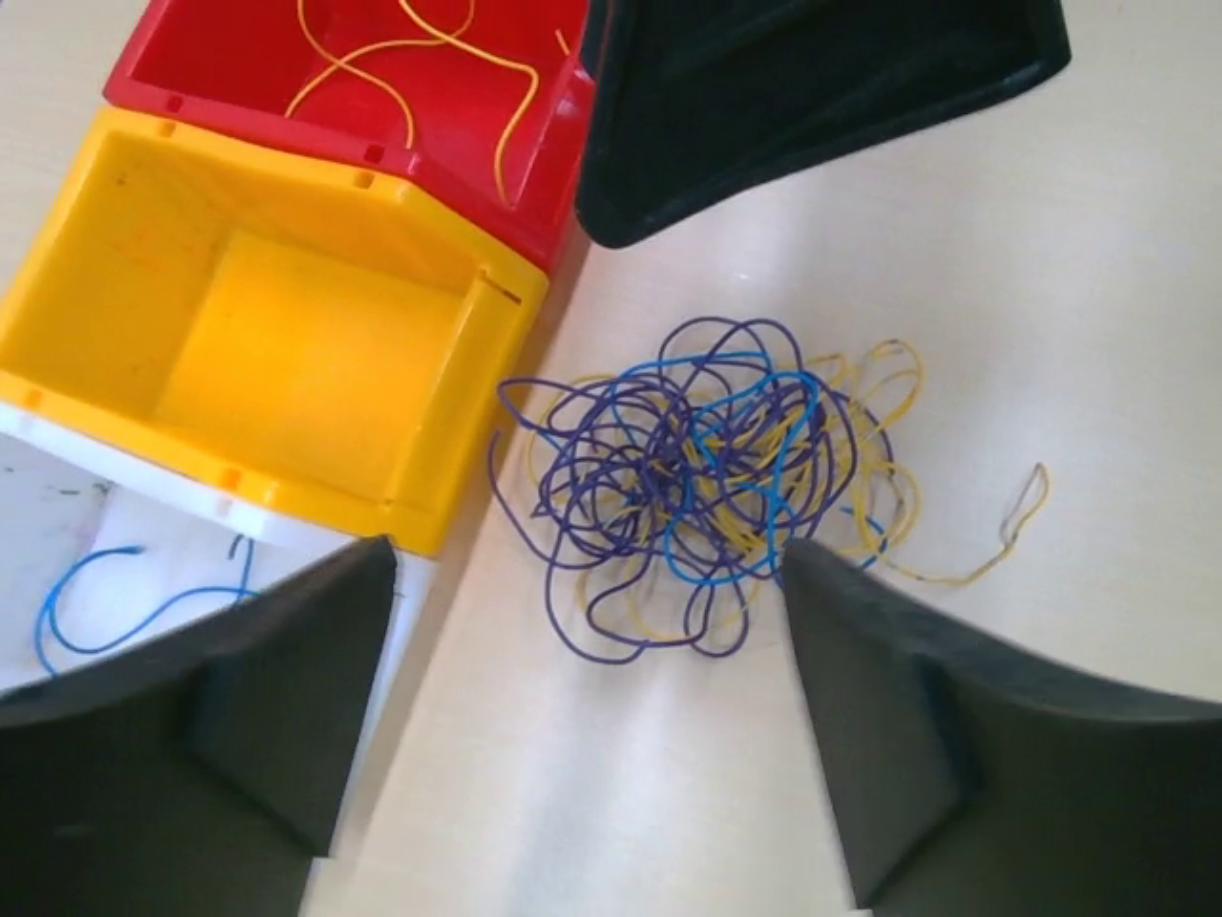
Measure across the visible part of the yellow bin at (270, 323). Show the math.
True size ≈ 18.1 cm
Edge pixels: (44, 226), (492, 408)
Size in pixels = sqrt((492 - 44)^2 + (408 - 226)^2) = 484 px
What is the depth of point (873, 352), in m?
0.30
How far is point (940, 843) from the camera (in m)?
0.08
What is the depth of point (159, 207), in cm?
31.1
